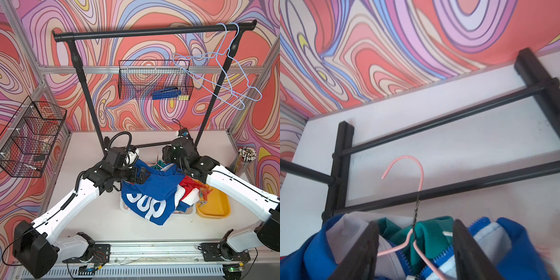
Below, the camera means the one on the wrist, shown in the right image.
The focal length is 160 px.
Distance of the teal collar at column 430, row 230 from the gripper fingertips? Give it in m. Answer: 0.103
